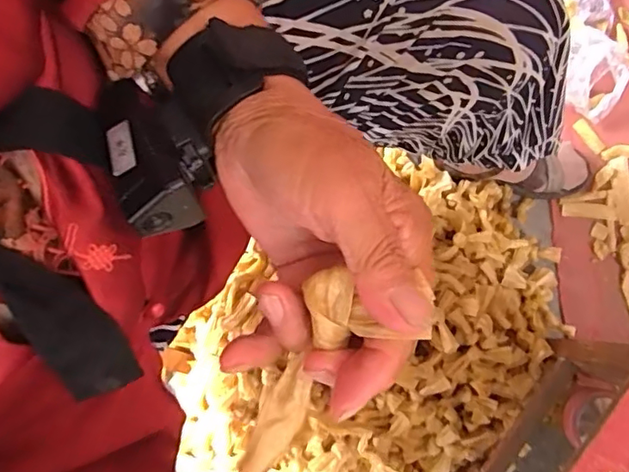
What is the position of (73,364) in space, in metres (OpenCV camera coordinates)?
(-0.106, 0.057, 0.264)

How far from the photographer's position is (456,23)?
29.9 cm

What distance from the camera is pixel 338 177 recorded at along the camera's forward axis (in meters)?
0.19

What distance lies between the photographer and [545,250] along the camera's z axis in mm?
701

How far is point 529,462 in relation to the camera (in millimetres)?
684

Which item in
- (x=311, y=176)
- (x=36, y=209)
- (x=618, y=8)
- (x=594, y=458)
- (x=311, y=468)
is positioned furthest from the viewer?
(x=618, y=8)

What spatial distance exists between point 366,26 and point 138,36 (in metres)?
0.14

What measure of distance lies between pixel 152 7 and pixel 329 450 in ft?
1.69

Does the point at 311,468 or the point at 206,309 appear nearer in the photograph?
the point at 311,468

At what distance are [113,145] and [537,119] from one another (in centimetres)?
36.3

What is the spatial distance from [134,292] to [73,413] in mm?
88

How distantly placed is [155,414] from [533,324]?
0.50 metres

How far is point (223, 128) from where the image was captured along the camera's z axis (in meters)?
0.23

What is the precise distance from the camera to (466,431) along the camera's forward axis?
2.108ft

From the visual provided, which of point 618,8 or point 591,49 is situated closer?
point 591,49

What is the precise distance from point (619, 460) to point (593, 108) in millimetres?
576

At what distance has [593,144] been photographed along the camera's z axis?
72.5 cm

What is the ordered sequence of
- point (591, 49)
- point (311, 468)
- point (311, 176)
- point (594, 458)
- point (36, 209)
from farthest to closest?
point (591, 49) > point (311, 468) > point (594, 458) > point (36, 209) > point (311, 176)

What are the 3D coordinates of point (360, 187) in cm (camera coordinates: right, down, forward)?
(1.6, -1.7, 19.1)

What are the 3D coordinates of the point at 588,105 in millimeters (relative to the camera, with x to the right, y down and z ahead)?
(384, -183, 715)

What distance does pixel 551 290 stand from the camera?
0.69 m

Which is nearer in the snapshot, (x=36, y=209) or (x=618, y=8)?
(x=36, y=209)

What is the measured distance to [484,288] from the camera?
655 mm
